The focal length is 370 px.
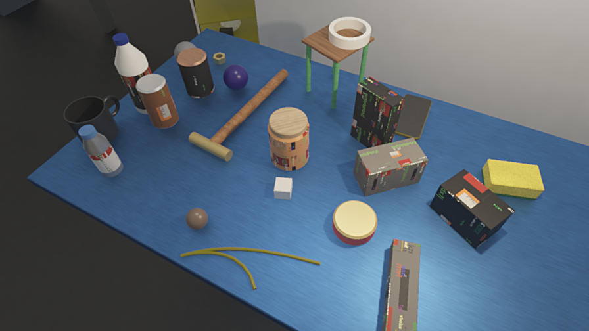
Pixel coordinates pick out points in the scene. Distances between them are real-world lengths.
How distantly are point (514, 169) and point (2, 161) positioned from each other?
2.240m

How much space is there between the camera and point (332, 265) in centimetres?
68.7

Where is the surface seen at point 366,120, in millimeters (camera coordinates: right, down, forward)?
(158, -99, 807)

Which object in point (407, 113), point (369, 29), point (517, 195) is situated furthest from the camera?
point (407, 113)

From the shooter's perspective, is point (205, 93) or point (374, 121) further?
point (205, 93)

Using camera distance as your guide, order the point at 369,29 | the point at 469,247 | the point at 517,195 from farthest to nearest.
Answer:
the point at 369,29
the point at 517,195
the point at 469,247

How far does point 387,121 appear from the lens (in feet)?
2.479

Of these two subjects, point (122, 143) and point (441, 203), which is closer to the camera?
point (441, 203)

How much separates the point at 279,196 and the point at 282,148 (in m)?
0.101

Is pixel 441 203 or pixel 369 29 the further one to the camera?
pixel 369 29

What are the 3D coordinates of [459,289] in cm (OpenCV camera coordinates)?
(29.3, 22.0, 65.5)

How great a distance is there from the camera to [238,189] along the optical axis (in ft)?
2.613

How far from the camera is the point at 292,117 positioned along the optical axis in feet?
2.481

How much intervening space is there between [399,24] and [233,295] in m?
0.971

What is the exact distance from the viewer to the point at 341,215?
0.711m

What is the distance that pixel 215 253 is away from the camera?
2.294ft

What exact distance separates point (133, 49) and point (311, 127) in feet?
1.464

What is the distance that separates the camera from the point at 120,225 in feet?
2.452

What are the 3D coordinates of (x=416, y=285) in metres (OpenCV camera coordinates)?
(0.206, 0.203, 0.623)

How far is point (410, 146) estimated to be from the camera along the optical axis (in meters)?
0.759

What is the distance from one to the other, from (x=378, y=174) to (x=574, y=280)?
1.280 feet

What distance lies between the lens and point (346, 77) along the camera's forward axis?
3.349 feet

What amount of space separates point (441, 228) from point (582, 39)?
2.279 ft
